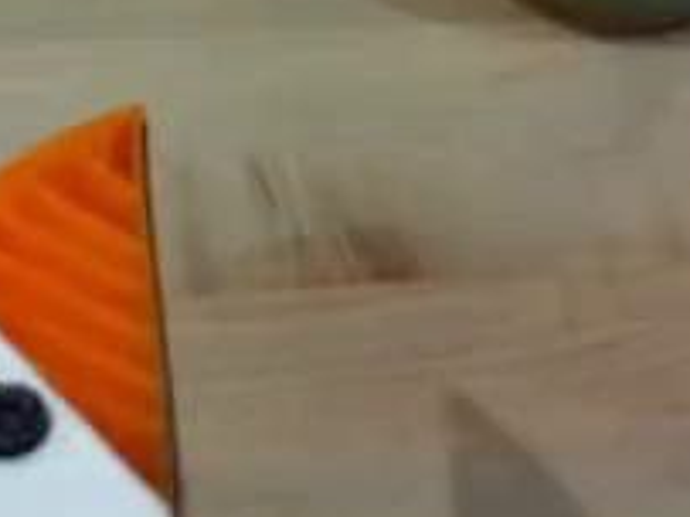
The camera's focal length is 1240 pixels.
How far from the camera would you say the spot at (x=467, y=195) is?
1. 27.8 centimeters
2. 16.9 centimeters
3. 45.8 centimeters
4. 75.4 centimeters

1

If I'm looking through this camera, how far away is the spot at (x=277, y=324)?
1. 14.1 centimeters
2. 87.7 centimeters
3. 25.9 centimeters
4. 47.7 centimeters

3

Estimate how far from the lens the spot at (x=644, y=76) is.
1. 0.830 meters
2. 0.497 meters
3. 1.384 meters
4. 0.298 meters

4

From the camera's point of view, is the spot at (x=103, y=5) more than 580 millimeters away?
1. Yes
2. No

2

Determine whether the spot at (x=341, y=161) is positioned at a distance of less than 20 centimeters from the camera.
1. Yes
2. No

2

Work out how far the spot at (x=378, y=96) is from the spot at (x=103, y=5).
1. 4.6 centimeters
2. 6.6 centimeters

2

